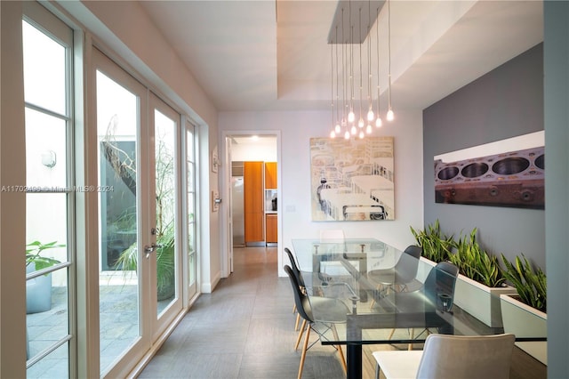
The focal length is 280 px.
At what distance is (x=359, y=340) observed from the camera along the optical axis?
135 cm

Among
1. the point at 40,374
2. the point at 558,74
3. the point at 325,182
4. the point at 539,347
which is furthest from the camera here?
the point at 325,182

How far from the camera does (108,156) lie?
6.02 feet

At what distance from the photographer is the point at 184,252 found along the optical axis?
318 cm

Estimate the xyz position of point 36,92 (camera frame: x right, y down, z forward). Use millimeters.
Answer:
(-1104, -434, 1234)

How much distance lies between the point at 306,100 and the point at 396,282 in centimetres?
277

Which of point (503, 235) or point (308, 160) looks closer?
point (503, 235)

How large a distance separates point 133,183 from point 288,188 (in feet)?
8.54

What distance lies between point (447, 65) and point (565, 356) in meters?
2.94

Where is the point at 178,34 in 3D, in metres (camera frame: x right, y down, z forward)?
(-0.87, -1.27, 2.27)

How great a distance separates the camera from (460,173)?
3.49 meters

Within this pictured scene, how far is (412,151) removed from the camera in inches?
175

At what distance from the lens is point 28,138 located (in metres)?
1.19

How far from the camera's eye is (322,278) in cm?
227

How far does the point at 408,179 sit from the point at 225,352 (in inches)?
142

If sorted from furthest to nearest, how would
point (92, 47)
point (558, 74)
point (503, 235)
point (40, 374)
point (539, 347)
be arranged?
point (503, 235) → point (539, 347) → point (92, 47) → point (40, 374) → point (558, 74)

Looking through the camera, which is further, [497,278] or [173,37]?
[497,278]

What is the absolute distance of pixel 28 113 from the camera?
119 centimetres

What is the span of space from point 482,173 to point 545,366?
1825 mm

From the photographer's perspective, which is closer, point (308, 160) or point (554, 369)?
point (554, 369)

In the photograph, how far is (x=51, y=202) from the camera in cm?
132

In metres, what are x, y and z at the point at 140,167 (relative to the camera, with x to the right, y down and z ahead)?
(-1.13, -0.17, 2.17)

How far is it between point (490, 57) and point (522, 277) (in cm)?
203
